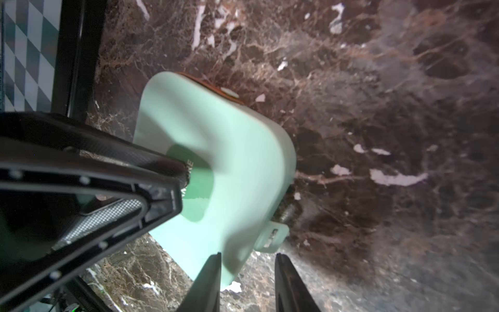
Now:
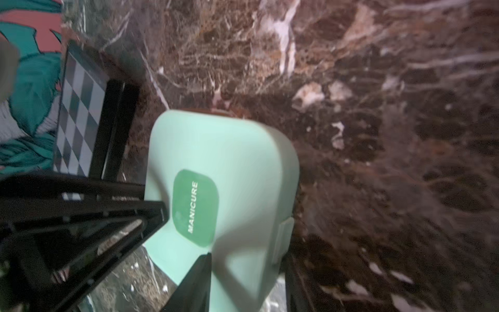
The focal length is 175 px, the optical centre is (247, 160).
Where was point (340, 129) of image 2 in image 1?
[340, 12]
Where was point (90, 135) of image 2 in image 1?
[49, 47]
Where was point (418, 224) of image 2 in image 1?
[403, 100]
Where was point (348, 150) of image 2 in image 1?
[346, 34]
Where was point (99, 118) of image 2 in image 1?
[58, 23]
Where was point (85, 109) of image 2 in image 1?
[38, 13]
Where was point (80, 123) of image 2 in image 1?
[33, 33]
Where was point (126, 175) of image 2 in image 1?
[99, 102]
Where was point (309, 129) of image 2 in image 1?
[307, 15]
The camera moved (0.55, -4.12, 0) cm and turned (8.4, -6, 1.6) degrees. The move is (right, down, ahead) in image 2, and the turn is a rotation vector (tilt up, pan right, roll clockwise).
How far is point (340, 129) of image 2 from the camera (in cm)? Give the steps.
Same point in image 1: (340, 12)
Lens distortion: small, but non-square pixels can throw off triangulation
Depth by eye ~ 8.8 cm
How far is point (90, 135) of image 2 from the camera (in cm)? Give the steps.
Same point in image 1: (49, 47)
Lens distortion: small, but non-square pixels can throw off triangulation
Depth by eye ~ 19.0 cm
